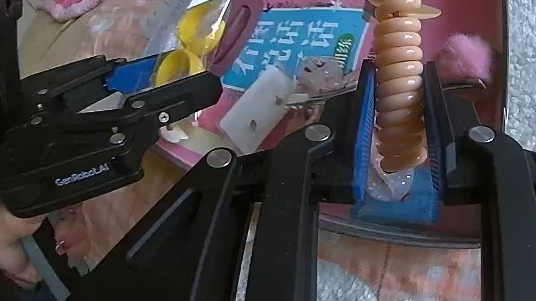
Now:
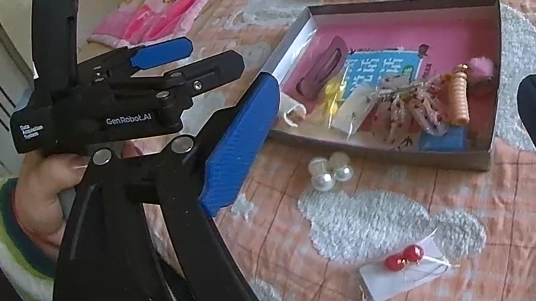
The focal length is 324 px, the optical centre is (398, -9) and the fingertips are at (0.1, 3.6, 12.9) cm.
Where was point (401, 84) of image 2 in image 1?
[328, 81]
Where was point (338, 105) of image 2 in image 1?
[234, 98]
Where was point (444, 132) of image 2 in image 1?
[399, 196]
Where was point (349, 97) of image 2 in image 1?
[252, 86]
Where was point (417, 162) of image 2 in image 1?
[354, 234]
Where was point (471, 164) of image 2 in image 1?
[446, 246]
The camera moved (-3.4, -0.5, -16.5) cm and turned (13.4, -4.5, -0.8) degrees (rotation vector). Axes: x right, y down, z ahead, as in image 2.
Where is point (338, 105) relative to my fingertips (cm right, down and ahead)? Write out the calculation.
Match in image 1: (234, 98)
Lens distortion: too large to triangulate
Depth ~ 35.1 cm
Right of the camera ~ -6.9 cm
Down from the camera ~ 13.1 cm
From the fingertips = (right, down, depth) - fingertips = (-6.9, 13.1, 35.1) - (0.1, 3.6, 12.9) = (-7.0, 9.5, 22.2) cm
Would closing now pinch that exact spot? no
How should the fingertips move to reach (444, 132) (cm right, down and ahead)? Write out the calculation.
Match in image 1: (399, 196)
Lens distortion: significant, but it mostly cancels in the depth
With the camera's turn undone = (399, 196) rotated by (-13.4, 4.5, 0.8) degrees = (423, 325)
Disparity in y = 325 - 132 = 193 px
Pixels from centre = 325 - (-9) = 334 px
Depth = (focal length * move down - pixels from centre * move ahead) / disparity = (324 * (-0.5) - 334 * (-16.5)) / 193 = (-162 - (-5511)) / 193 = 5349 / 193 = 27.7 cm
Right of the camera ~ 4.2 cm
Down from the camera ~ 13.0 cm
From the fingertips = (right, down, depth) - fingertips = (4.2, 13.0, 27.7) - (0.1, 3.6, 12.9) = (4.1, 9.4, 14.8) cm
Would closing now pinch that exact spot? no
